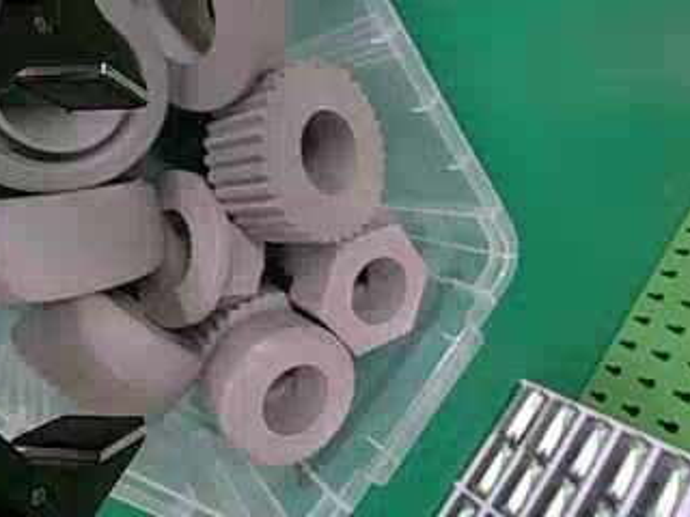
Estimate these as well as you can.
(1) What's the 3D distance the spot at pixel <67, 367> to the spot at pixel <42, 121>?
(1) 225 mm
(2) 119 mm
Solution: (2) 119 mm
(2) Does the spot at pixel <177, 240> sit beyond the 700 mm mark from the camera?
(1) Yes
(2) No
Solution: (2) No
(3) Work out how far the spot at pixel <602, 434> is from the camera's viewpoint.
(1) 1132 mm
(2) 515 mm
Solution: (2) 515 mm
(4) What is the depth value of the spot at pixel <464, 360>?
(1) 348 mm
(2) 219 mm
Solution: (1) 348 mm
